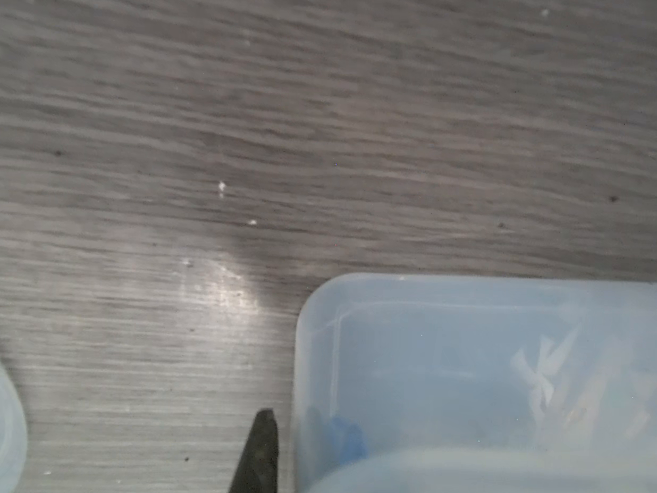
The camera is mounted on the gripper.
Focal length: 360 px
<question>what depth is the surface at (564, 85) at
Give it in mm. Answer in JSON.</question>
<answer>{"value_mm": 98}</answer>
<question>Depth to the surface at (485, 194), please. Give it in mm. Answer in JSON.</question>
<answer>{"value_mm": 108}</answer>
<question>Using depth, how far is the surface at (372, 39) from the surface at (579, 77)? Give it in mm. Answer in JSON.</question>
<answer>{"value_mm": 55}</answer>
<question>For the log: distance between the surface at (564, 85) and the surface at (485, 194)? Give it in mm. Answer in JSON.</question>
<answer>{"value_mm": 31}</answer>
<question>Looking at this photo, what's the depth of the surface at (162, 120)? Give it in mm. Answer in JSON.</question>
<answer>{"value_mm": 79}</answer>
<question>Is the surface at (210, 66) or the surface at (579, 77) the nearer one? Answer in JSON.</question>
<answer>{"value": "surface at (210, 66)"}</answer>
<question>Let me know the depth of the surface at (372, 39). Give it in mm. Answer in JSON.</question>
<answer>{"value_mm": 82}</answer>
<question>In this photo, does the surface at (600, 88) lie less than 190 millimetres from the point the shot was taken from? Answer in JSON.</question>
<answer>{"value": true}</answer>
